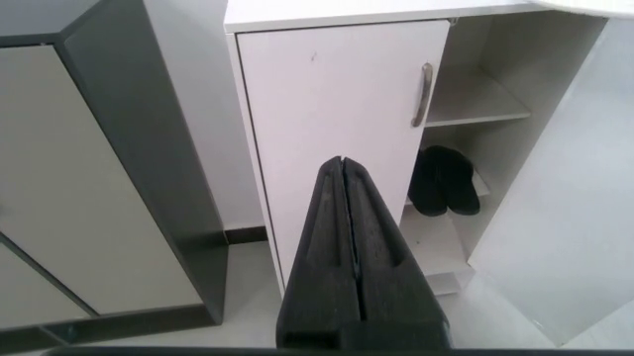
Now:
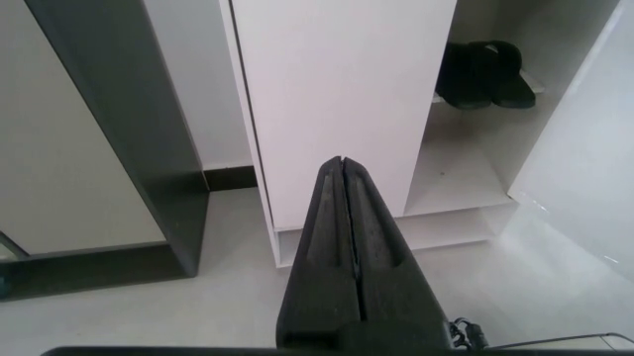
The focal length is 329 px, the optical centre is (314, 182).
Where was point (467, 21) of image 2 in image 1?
[436, 128]
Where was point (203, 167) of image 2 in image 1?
[224, 227]
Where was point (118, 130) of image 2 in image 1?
[176, 240]
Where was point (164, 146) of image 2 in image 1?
[200, 231]
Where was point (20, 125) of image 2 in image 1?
[113, 245]
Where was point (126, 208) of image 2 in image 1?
[176, 286]
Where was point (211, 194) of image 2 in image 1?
[230, 247]
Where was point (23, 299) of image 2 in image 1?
[86, 342]
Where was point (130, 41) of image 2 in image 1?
[179, 164]
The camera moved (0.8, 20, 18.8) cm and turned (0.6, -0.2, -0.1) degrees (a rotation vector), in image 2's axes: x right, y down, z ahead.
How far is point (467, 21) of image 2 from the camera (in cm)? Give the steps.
Match in image 1: (436, 128)
Lens distortion: small
Without the rotation = (436, 128) rotated by (-0.6, 0.2, 0.1) degrees = (437, 132)
Shift in y = 132 - 21 = 111 px
Pixels from centre = 132 - 182 = -50 px
Depth = (focal length * move down - pixels from centre * move ahead) / shift = (329 * 20 - (-50) * 18.8) / 111 = (6580 - (-940)) / 111 = 7520 / 111 = 67.7 cm
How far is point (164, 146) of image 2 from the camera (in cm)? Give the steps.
Match in image 1: (200, 231)
Lens distortion: small
Without the rotation = (200, 231) rotated by (-0.6, 0.2, 0.1) degrees = (201, 234)
Shift in y = 234 - 146 = 88 px
Pixels from centre = 234 - 182 = 52 px
Depth = (focal length * move down - pixels from centre * move ahead) / shift = (329 * 20 - 52 * 18.8) / 88 = (6580 - 977.6) / 88 = 5602.4 / 88 = 63.7 cm
